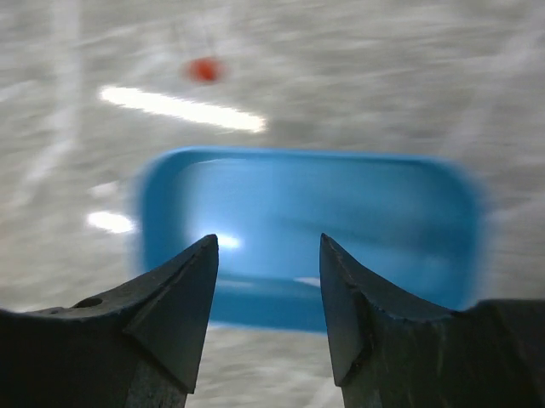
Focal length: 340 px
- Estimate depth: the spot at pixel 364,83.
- Around 7.9 inches.
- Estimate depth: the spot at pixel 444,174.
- Around 8.1 inches.
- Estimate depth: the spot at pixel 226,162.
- Around 8.5 inches.
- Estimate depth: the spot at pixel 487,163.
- Around 7.9 inches.
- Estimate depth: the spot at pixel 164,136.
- Around 8.5 inches.
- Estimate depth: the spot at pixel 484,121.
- Around 7.8 inches.
